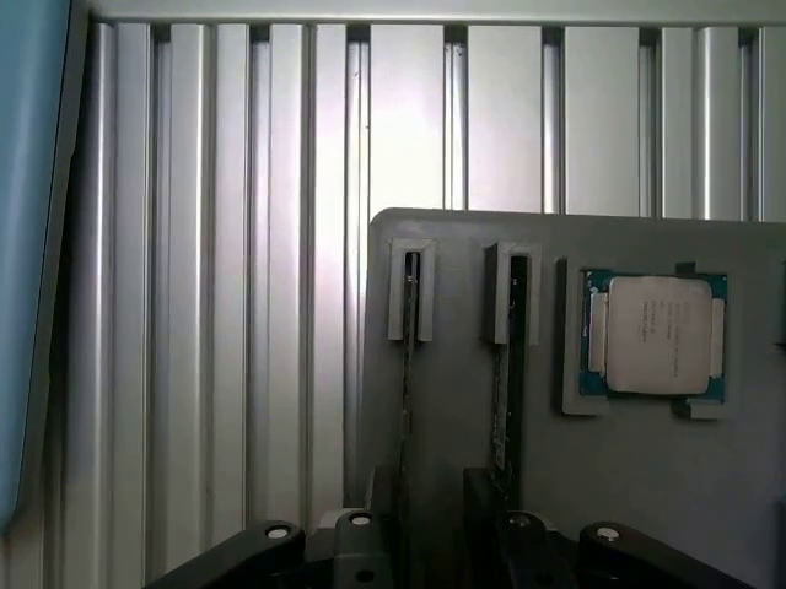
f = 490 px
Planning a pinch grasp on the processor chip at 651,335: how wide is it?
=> From the image, the width of the processor chip at 651,335 is estimated at 3.8 cm.
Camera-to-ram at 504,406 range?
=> The estimated depth of the ram at 504,406 from the camera is 17.4 cm.
